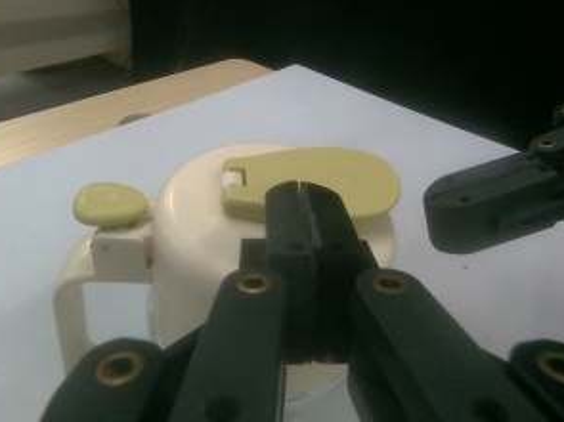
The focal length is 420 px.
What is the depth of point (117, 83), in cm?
179.3
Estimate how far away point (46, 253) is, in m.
0.246
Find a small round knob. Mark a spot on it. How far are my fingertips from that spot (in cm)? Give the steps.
Where the fingertips would meet: at (296, 216), depth ≈ 11.2 cm
Small round knob: at (109, 203), depth ≈ 12.4 cm
Ahead = object depth - fingertip depth = 12.4 - 11.2 = 1.2 cm
Right of the fingertips ≈ -5.4 cm
Down from the fingertips ≈ -0.3 cm
Total distance = √(ahead² + right² + down²) = √(1.2² + (-5.4)² + (-0.3)²) = 5.5 cm
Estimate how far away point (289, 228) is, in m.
0.085
